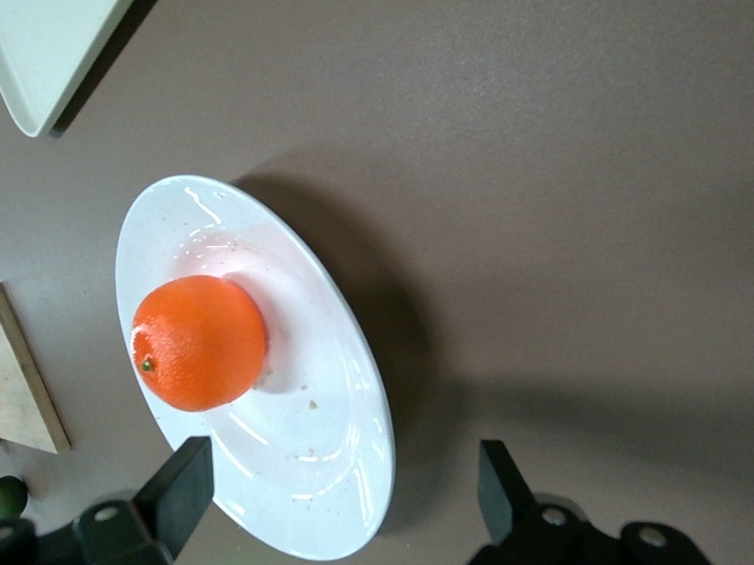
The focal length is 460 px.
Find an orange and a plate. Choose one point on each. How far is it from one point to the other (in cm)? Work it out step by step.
Orange: pixel (197, 330), depth ≈ 23.2 cm
Plate: pixel (302, 446), depth ≈ 28.3 cm
Gap across the image ≈ 9.0 cm
Depth gap = 28.3 - 23.2 = 5.1 cm
Straight-line distance = √(gap across the image² + depth gap²) = √(9.0² + 5.1²) = 10.3 cm
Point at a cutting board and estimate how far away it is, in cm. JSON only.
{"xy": [30, 423], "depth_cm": 63.5}
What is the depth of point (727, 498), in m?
0.15
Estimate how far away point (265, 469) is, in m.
0.30
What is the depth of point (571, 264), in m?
0.16
